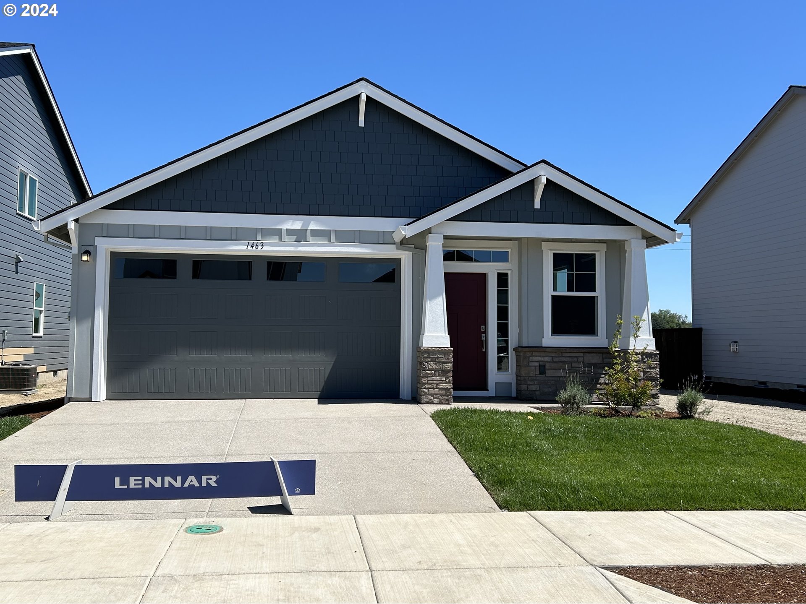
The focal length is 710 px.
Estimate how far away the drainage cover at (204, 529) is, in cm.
571.5
